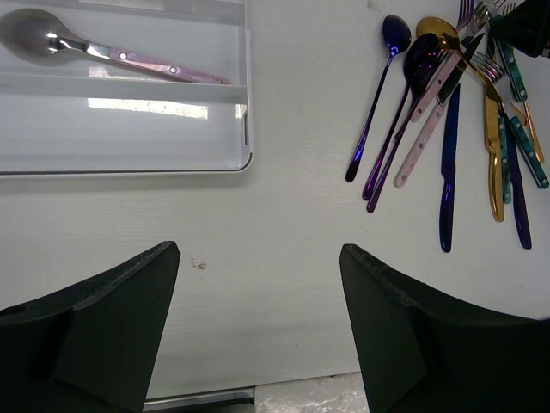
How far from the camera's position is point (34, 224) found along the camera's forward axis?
0.31 m

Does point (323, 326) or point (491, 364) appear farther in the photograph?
point (323, 326)

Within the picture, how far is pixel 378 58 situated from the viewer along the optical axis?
1.285 ft

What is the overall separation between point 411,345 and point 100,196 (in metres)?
0.32

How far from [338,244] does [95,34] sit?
326 millimetres

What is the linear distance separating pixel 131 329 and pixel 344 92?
352mm

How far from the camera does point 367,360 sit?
0.362 ft

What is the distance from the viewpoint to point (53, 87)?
1.001 feet

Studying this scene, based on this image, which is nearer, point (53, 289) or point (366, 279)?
point (366, 279)

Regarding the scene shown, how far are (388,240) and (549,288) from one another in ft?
0.91

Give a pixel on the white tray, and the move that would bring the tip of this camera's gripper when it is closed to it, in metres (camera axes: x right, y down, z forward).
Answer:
(130, 142), offset (-0.132, -0.085, 0.175)

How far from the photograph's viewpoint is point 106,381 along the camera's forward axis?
0.286 feet

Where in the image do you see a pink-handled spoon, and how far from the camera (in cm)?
[113, 53], 31.3 cm

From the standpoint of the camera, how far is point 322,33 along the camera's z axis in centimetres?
37.3

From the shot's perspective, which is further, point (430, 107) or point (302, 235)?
point (430, 107)

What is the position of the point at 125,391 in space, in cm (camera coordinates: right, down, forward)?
(-4.3, 5.3, 9.8)

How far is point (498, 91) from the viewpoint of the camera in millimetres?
430

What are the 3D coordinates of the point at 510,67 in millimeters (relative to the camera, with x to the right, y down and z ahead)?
(311, -187, 431)

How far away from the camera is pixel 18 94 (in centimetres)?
29.9
